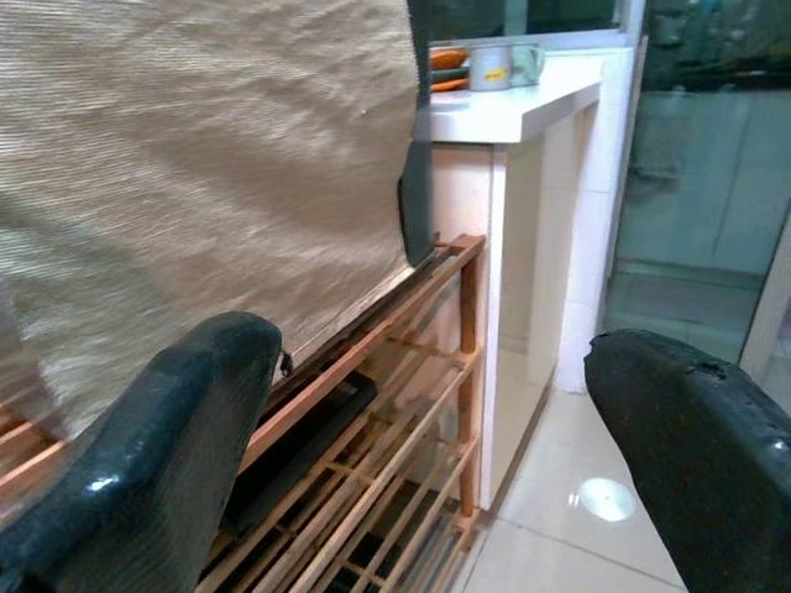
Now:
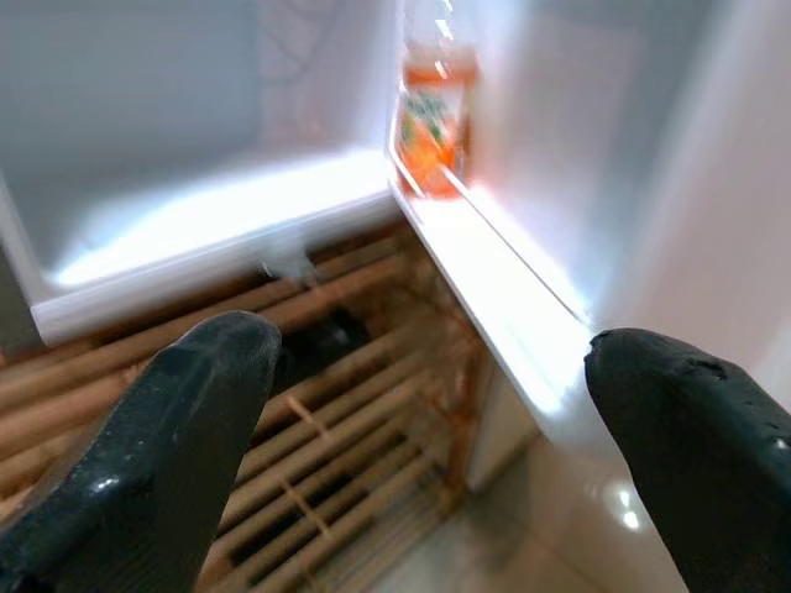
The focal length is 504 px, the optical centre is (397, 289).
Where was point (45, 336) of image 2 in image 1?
hidden
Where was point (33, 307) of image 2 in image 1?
hidden
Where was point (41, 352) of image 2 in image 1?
hidden
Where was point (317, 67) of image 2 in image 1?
hidden
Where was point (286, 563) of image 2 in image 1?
out of view
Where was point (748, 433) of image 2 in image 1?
on the gripper
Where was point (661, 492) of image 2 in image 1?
on the gripper
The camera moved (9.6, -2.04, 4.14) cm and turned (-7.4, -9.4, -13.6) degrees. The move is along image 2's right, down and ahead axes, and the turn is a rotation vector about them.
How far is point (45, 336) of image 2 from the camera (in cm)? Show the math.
In image 1: hidden, so can't triangulate
Depth by eye ≈ 33.6 cm
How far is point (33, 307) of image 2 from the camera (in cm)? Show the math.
In image 1: hidden, so can't triangulate
Depth by eye ≈ 32.2 cm
